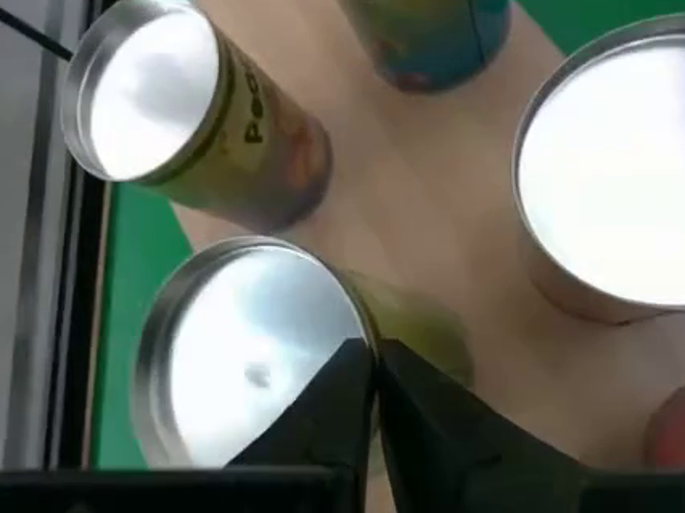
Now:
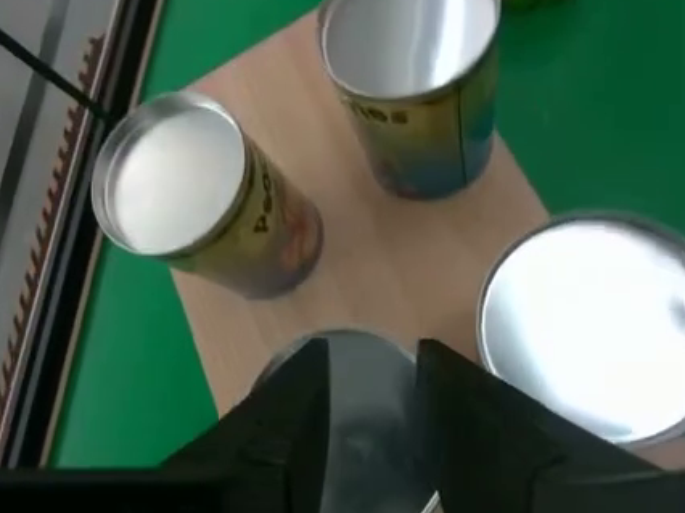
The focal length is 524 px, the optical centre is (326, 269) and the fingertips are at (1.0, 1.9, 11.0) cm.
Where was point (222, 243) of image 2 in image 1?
[209, 155]
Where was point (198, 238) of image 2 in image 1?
[180, 150]
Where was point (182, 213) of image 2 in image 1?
[159, 131]
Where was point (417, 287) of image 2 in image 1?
[445, 189]
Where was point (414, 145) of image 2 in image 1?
[415, 15]
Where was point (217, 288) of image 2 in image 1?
[226, 225]
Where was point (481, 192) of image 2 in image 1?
[503, 70]
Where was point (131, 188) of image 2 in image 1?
[104, 112]
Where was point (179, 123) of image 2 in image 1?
[149, 32]
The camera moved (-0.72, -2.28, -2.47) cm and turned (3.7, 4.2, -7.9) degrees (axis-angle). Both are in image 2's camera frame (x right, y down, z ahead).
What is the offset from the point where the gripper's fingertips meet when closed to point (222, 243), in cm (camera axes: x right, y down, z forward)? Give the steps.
Match in image 1: (209, 155)
Lens distortion: small
Without the rotation = (209, 155) rotated by (-3.7, -4.2, 7.9) degrees = (185, 171)
Disparity in y = 171 - 243 = -72 px
Pixels from centre = 171 - 269 = -98 px
Depth = (focal length * move down - pixels from centre * move ahead) / disparity = (524 * (-2.28) - (-98) * (-2.47)) / (-72) = (-1194.72 - 242.06) / (-72) = -1436.78 / (-72) = 20.0 cm
Right of the camera = (x - centre x) * depth / focal length = (222 - 326) * 20.0 / 524 = -4.0 cm
Down from the camera = (y - centre y) * depth / focal length = (243 - 269) * 20.0 / 524 = -1.0 cm
From the fingertips = (right, down, depth) - fingertips = (-4.0, -1.0, 20.0) - (1.0, 1.9, 11.0) = (-5.0, -2.9, 9.0) cm
Between the fingers? no
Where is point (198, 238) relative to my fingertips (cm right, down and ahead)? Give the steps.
Match in image 1: (180, 150)
Lens distortion: small
Without the rotation = (180, 150) rotated by (-3.7, -4.2, 7.9) degrees = (156, 161)
Disparity in y = 161 - 238 = -77 px
Pixels from centre = 161 - 269 = -108 px
Depth = (focal length * move down - pixels from centre * move ahead) / disparity = (524 * (-2.28) - (-108) * (-2.47)) / (-77) = (-1194.72 - 266.76) / (-77) = -1461.48 / (-77) = 19.0 cm
Right of the camera = (x - centre x) * depth / focal length = (198 - 326) * 19.0 / 524 = -4.6 cm
Down from the camera = (y - centre y) * depth / focal length = (238 - 269) * 19.0 / 524 = -1.1 cm
From the fingertips = (right, down, depth) - fingertips = (-4.6, -1.1, 19.0) - (1.0, 1.9, 11.0) = (-5.6, -3.0, 8.0) cm
Between the fingers? no
